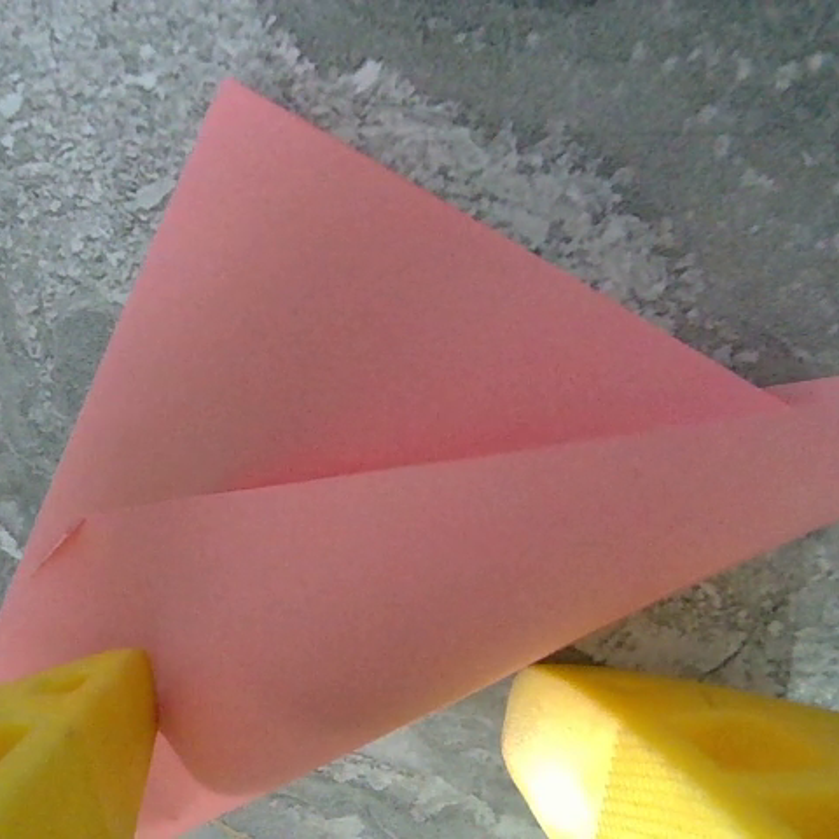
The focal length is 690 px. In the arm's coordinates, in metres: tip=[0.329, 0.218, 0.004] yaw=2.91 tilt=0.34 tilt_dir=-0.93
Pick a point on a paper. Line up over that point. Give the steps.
Paper: pixel (401, 507)
Going straight down, the gripper lands at: (356, 678)
Error right in the image ≈ 0.008 m
Error up in the image ≈ 0.028 m
Image right, in the arm's axes = (cos(yaw), sin(yaw)) = (cos(2.91), sin(2.91)) = (-0.973, 0.230)
Image up, in the arm's axes = (-sin(yaw), cos(yaw)) = (-0.230, -0.973)
Move = error right × image right + error up × image up = 0.008 × (-0.973, 0.230) + 0.028 × (-0.230, -0.973) = (-0.014, -0.025) m
Goal = tip + move = (0.329, 0.218) + (-0.014, -0.025) = (0.315, 0.193) m
Distance to move = √((-0.014)² + (-0.025)²) = 0.029 m
Lined up before moving (within 0.02 m)? 0.029 ≥ 0.02, so no
